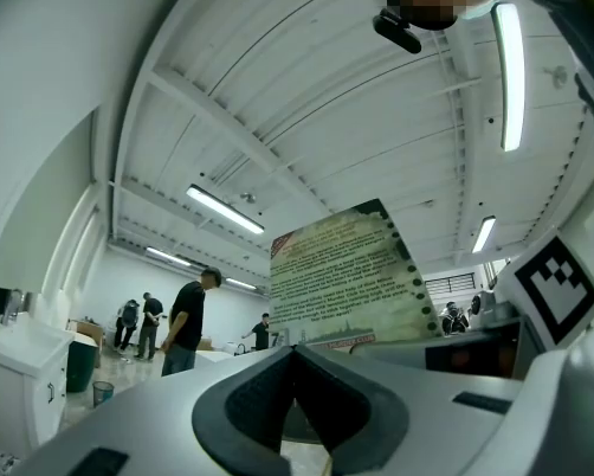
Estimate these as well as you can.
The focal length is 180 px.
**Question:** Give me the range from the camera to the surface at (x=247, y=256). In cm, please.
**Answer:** 449.0 centimeters

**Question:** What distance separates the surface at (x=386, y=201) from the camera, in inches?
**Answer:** 93.4 inches

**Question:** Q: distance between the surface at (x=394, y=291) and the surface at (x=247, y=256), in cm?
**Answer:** 456.2 centimeters

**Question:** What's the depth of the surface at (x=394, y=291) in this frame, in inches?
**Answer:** 6.2 inches

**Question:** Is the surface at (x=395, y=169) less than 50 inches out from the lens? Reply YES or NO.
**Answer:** NO

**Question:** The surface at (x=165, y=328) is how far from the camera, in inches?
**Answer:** 151.9 inches

